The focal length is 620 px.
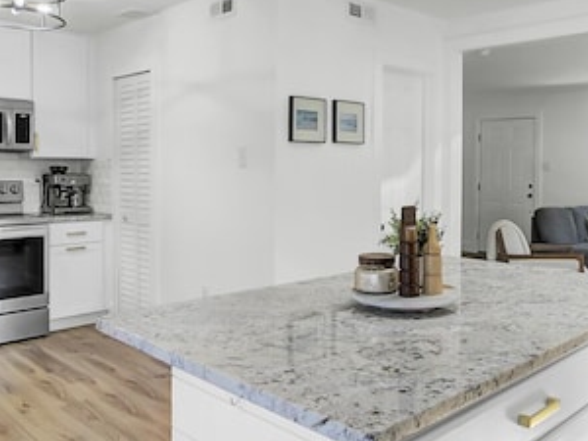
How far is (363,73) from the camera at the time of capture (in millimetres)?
3972

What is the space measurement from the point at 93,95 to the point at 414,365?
467cm

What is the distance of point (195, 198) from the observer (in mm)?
4192

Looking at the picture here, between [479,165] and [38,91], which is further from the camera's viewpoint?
[479,165]

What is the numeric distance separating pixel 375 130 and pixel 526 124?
5255 millimetres

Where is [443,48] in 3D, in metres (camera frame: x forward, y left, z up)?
(4.55, -1.15, 1.32)

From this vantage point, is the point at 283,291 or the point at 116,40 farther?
the point at 116,40

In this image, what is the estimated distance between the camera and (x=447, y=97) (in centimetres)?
460

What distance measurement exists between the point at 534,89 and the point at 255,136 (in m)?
5.89

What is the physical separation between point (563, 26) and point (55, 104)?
390 centimetres

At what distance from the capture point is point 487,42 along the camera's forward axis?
14.2 feet

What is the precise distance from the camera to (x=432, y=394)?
109 centimetres

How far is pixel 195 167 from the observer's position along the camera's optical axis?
13.7ft

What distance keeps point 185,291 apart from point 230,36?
1727 millimetres

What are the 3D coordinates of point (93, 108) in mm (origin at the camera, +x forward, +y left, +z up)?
(5295, 1681, 955)

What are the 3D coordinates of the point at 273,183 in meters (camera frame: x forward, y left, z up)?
(3.53, 0.11, 0.22)

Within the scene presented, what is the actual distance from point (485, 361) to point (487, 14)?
3635 millimetres

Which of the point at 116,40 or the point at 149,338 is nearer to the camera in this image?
the point at 149,338

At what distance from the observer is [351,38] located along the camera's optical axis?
3.87 metres

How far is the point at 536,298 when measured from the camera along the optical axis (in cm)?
182

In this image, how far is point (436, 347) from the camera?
1.37 meters

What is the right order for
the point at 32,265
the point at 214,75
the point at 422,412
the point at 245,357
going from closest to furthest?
the point at 422,412, the point at 245,357, the point at 214,75, the point at 32,265

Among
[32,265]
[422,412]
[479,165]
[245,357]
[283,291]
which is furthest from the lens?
[479,165]
